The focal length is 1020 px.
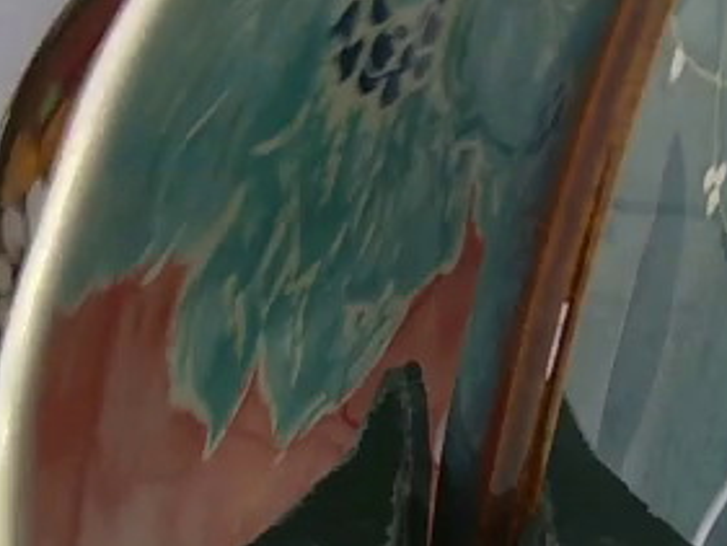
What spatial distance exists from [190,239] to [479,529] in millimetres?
78

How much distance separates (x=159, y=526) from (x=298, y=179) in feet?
0.203

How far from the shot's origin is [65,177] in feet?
0.379

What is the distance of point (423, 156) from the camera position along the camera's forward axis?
212 mm

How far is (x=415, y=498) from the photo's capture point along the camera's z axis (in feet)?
0.319

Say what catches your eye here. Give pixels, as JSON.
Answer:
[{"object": "upright teal plate", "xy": [723, 239]}]

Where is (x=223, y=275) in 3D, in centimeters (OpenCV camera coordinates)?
(-2.2, 0.0, 16.9)

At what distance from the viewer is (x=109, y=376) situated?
0.478ft

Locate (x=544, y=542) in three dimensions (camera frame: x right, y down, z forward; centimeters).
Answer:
(1.5, 2.3, 8.4)

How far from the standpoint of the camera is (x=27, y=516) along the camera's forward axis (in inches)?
5.13

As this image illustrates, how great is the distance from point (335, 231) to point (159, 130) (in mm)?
66

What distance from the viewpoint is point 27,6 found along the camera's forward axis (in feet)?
1.024

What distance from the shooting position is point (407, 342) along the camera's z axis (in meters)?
0.231

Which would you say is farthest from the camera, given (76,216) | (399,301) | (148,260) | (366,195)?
(399,301)

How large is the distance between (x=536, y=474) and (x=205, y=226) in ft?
0.260

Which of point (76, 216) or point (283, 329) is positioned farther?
point (283, 329)

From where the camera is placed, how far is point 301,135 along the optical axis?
174 mm

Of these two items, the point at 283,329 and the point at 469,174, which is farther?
the point at 469,174
